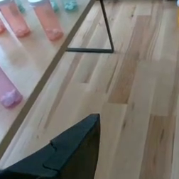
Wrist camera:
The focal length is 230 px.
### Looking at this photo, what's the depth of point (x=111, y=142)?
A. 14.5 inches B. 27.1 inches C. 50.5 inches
A.

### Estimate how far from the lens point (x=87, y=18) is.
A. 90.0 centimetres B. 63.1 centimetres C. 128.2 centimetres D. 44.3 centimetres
B.

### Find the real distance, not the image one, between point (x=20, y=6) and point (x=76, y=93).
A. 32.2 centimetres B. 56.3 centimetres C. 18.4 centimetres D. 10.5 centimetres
C.

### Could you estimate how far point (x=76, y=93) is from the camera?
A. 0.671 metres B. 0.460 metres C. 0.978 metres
B.

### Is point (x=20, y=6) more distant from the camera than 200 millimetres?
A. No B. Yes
B.

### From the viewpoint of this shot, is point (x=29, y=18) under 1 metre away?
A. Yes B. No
A.

